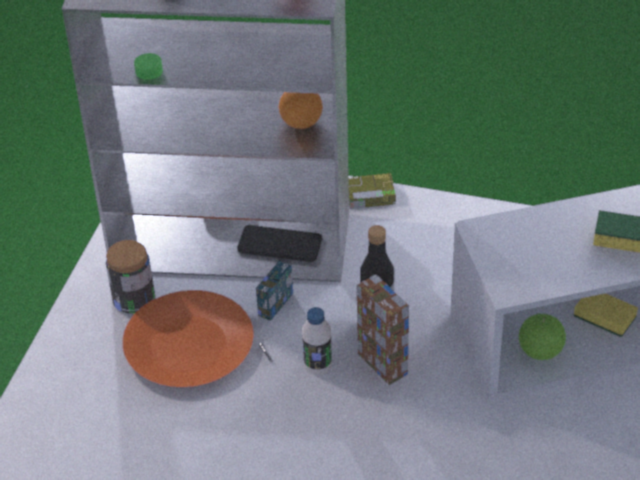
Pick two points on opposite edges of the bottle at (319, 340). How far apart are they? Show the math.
Real span ~ 4.6 cm
Edges: (303, 341), (330, 340)
Span in pixels = sqrt((330 - 303)**2 + (341 - 340)**2) = 27 px
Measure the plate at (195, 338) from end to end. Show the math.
Real span ~ 23.1 cm
Edges: (122, 338), (252, 338)
Span in pixels = 252 - 122 = 130 px
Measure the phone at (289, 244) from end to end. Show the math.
Real span ~ 15.4 cm
Edges: (240, 238), (319, 248)
Span in pixels = sqrt((319 - 240)**2 + (248 - 238)**2) = 80 px
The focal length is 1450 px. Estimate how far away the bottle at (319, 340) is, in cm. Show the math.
Distance = focal length * real span / span in pixels = 1450 * 4.6 / 27 = 247.0 cm
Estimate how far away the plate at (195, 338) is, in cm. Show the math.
Distance = focal length * real span / span in pixels = 1450 * 23.1 / 130 = 257.7 cm
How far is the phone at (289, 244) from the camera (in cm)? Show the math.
Distance = focal length * real span / span in pixels = 1450 * 15.4 / 80 = 279.1 cm
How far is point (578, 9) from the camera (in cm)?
466.4
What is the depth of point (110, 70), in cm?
244.1
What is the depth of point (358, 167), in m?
4.135
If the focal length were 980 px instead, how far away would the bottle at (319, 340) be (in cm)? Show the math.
Distance = focal length * real span / span in pixels = 980 * 4.6 / 27 = 167.0 cm
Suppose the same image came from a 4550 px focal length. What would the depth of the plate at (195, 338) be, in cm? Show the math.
Distance = focal length * real span / span in pixels = 4550 * 23.1 / 130 = 808.5 cm
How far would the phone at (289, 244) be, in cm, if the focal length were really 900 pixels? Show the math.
Distance = focal length * real span / span in pixels = 900 * 15.4 / 80 = 173.2 cm
